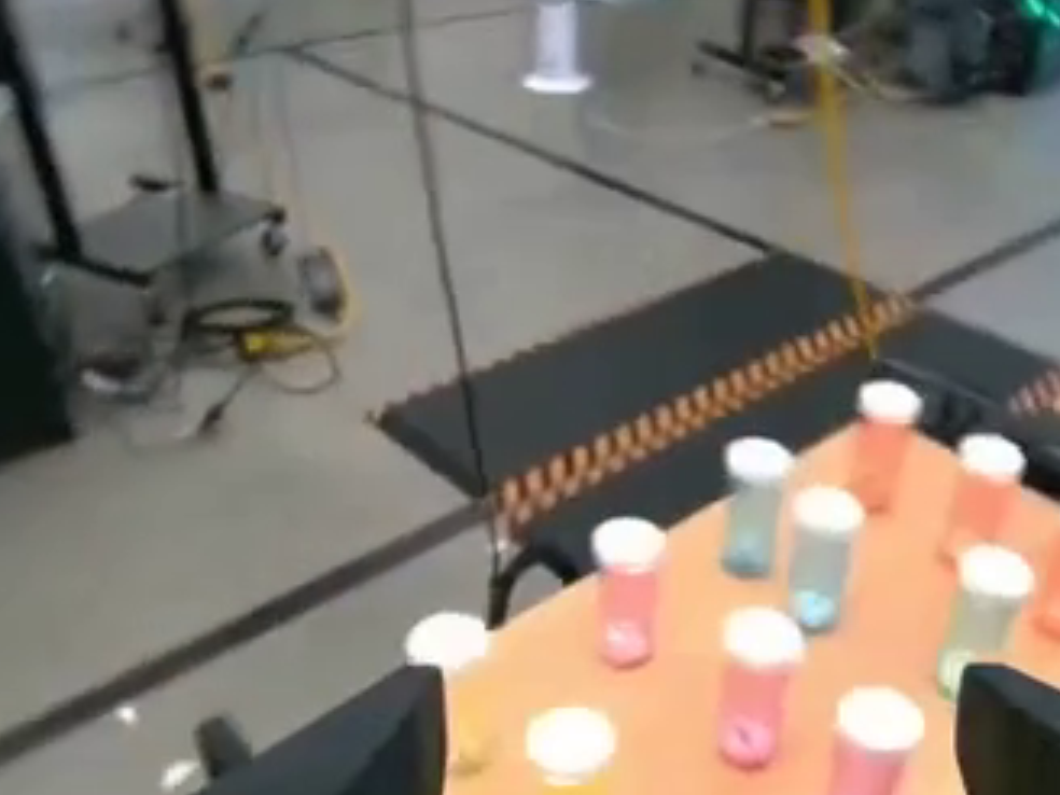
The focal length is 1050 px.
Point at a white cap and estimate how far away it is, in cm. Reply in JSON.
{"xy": [573, 728], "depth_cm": 33.7}
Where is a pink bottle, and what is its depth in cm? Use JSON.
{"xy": [761, 638], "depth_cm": 37.1}
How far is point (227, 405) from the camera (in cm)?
250.3
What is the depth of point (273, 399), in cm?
254.0
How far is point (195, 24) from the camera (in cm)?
287.4
